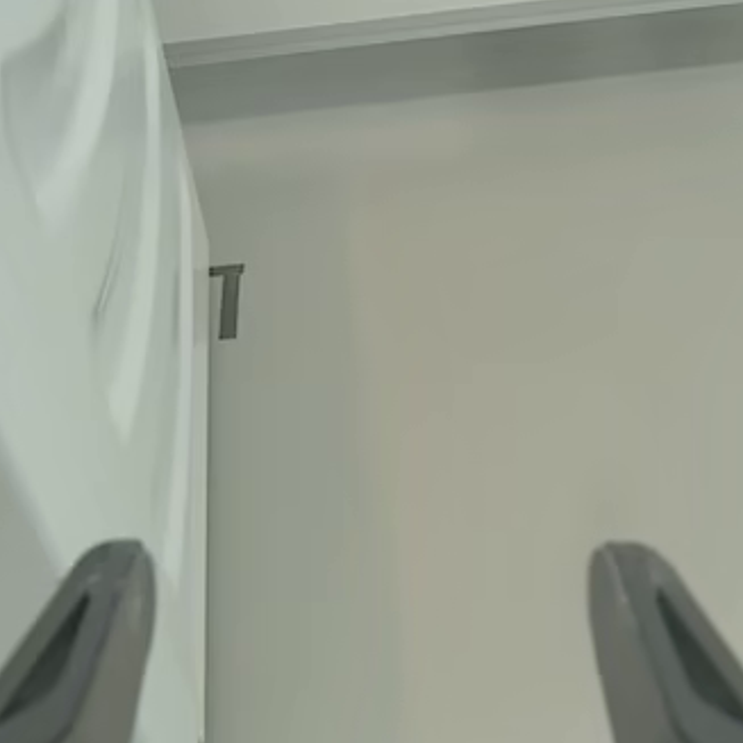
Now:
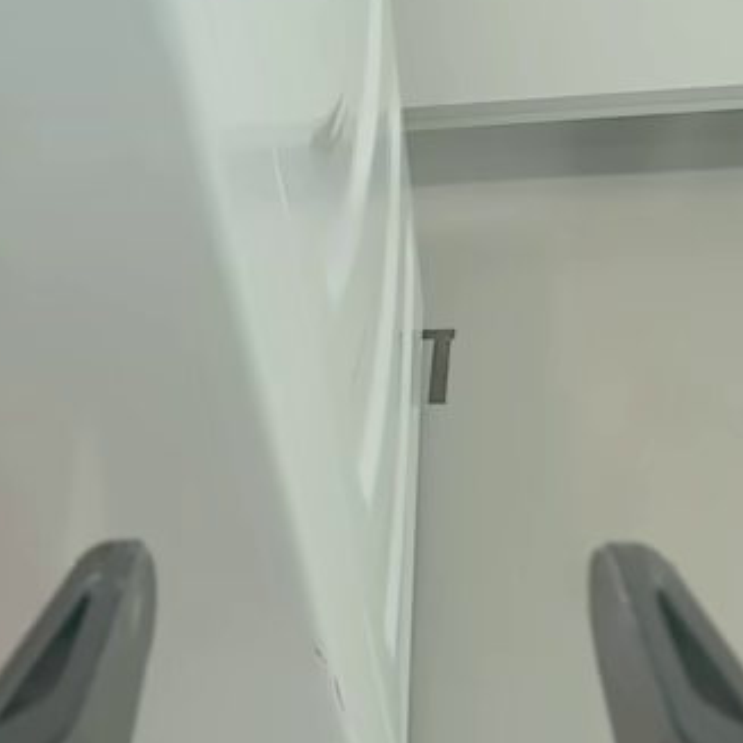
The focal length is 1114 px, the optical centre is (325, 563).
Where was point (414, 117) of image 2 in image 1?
[178, 53]
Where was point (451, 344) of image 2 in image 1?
[239, 279]
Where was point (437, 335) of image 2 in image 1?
[224, 271]
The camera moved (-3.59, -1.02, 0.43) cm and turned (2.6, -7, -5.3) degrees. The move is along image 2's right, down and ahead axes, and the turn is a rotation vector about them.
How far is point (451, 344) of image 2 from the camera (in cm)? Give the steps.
Same point in image 1: (239, 279)
Lens distortion: small
Corrected for the turn = (239, 279) rotated by (-2.6, 7, 5.3) degrees = (399, 332)
Disparity in x = 399 - 451 = -52 px
Pixels from centre = 399 - 325 = 74 px
Depth = (focal length * move right - pixels from centre * move ahead) / disparity = (1114 * (-3.59) - 74 * 0.43) / (-52) = (-3999.26 - 31.82) / (-52) = -4031.08 / (-52) = 77.5 cm
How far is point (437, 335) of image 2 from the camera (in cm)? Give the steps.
Same point in image 1: (224, 271)
Lens distortion: small
Corrected for the turn = (224, 271) rotated by (-2.6, 7, 5.3) degrees = (385, 323)
Disparity in x = 385 - 437 = -52 px
Pixels from centre = 385 - 325 = 60 px
Depth = (focal length * move right - pixels from centre * move ahead) / disparity = (1114 * (-3.59) - 60 * 0.43) / (-52) = (-3999.26 - 25.8) / (-52) = -4025.06 / (-52) = 77.4 cm
